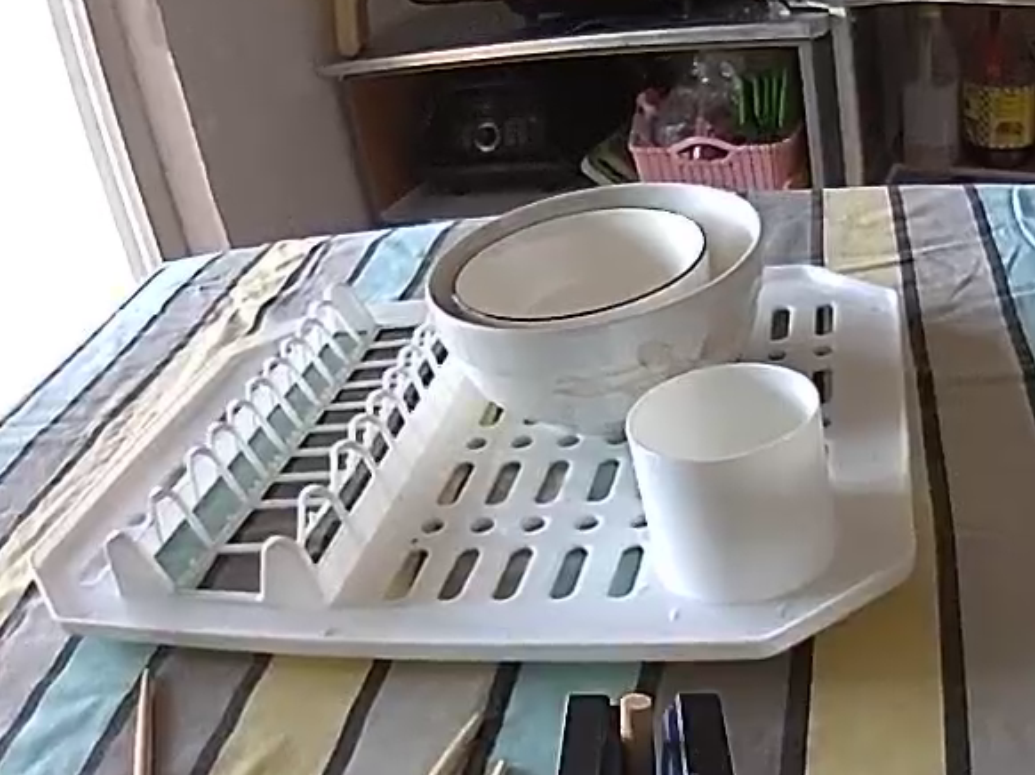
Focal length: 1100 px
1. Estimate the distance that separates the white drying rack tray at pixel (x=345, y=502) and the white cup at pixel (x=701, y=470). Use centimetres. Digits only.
20
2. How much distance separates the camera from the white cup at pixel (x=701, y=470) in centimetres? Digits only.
35
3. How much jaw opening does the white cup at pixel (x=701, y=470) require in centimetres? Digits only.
6
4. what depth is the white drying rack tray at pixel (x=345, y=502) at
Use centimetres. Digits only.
48
